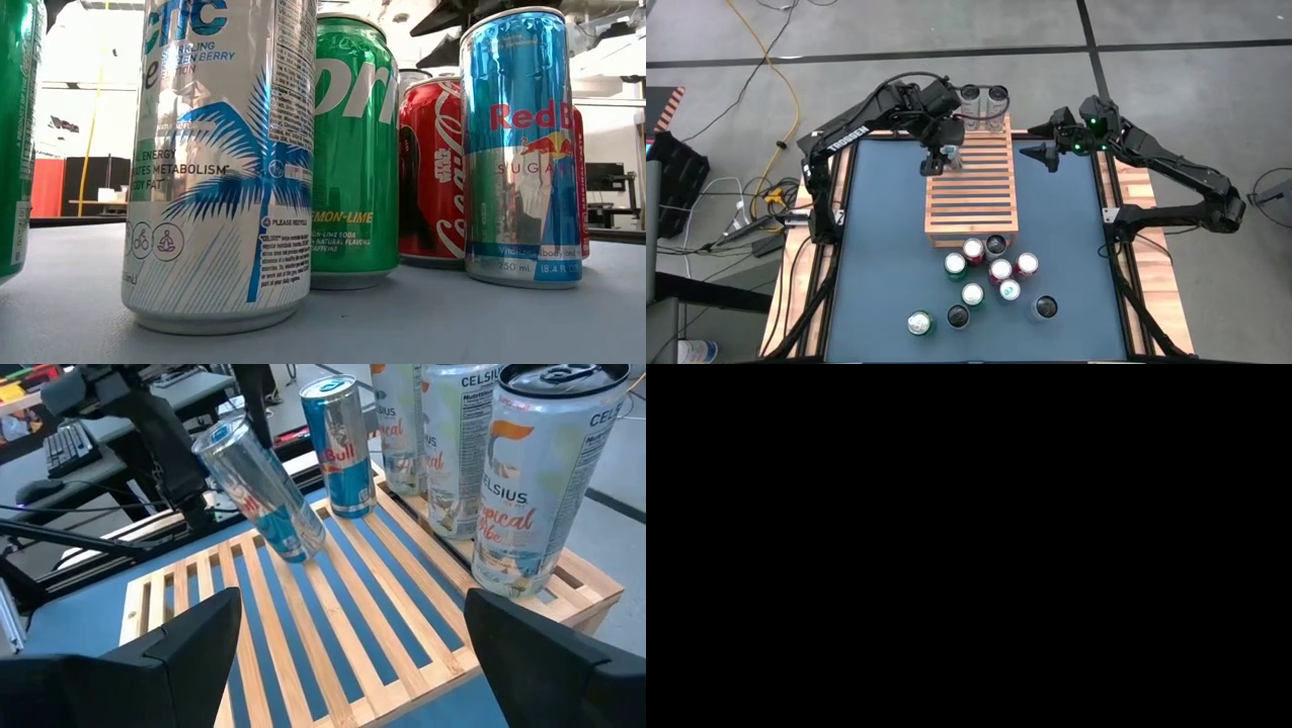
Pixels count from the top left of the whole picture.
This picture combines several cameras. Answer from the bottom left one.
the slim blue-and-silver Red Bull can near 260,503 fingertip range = 187 millimeters
